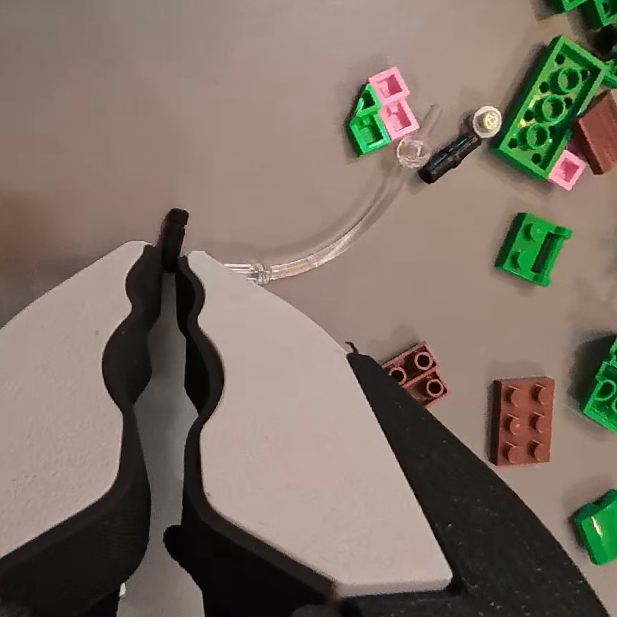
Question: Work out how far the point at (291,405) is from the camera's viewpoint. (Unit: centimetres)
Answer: Its depth is about 8.7 cm.

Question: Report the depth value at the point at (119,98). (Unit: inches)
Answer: About 5.2 in.

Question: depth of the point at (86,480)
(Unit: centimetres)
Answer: Looks like 6.9 cm.

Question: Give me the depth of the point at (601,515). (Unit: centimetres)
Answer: Maybe 19.5 cm.

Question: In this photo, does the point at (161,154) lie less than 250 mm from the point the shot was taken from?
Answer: Yes

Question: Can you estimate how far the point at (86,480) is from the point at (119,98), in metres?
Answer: Around 0.097 m.

